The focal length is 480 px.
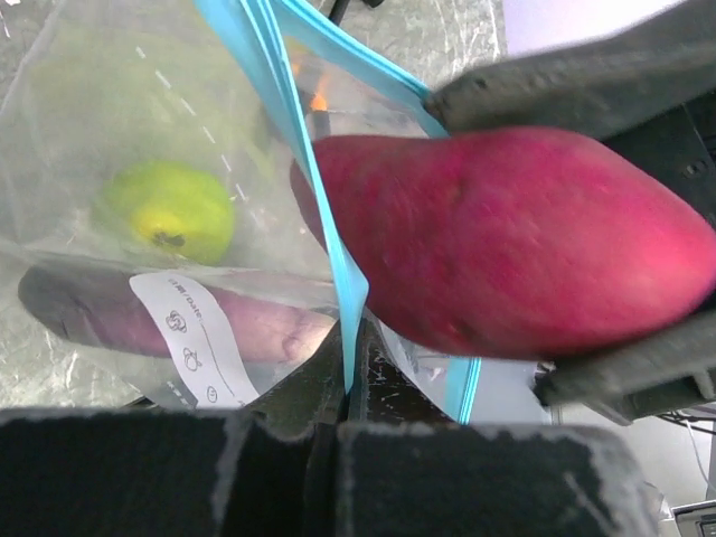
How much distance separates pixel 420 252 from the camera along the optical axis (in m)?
0.107

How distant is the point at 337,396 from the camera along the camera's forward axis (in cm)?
8.8

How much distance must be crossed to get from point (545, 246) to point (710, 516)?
0.663 meters

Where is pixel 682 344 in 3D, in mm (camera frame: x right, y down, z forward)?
(60, 14, 86)

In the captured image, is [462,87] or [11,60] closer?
[462,87]

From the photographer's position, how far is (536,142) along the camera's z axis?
3.88 inches

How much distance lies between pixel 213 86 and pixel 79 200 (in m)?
0.103

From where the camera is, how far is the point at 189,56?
29.1 cm

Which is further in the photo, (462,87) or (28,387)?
(28,387)

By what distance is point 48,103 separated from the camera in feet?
0.952

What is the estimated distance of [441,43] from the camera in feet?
1.845

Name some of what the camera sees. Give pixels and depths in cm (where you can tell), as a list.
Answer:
- blue-green zipper (300, 134)
- green apple (167, 210): 28.2 cm

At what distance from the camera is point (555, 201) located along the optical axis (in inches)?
3.56

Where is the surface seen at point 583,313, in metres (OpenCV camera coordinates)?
(0.042, 0.008, 0.088)

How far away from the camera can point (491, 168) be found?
98mm

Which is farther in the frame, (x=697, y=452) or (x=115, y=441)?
(x=697, y=452)

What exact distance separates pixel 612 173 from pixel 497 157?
0.88 inches

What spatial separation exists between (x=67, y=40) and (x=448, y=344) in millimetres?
309
